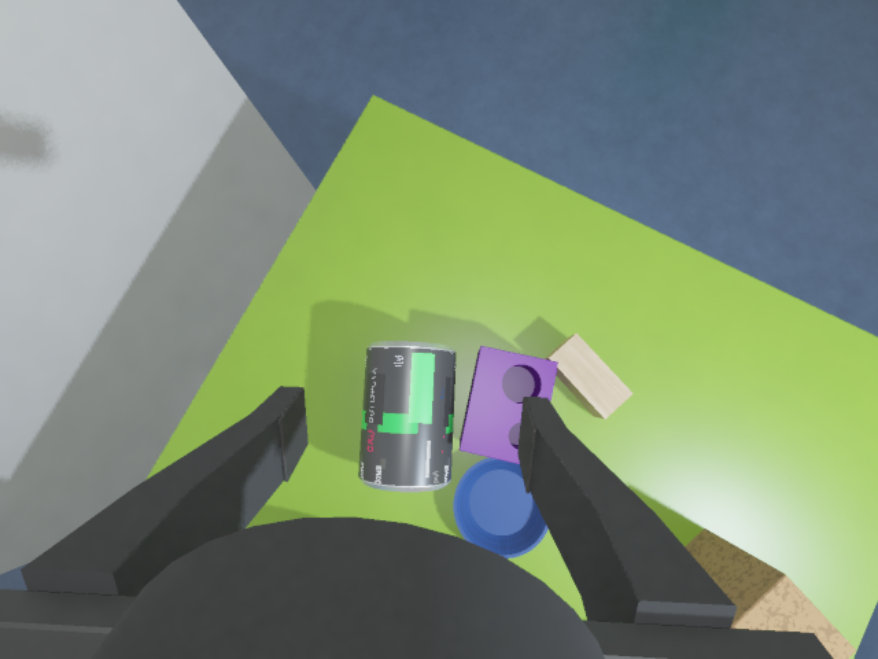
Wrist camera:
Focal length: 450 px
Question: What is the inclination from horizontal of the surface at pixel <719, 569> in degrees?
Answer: 90°

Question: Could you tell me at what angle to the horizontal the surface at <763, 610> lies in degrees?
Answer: 1°

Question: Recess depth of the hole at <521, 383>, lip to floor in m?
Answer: 0.033 metres

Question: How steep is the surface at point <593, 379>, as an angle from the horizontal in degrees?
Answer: 0°

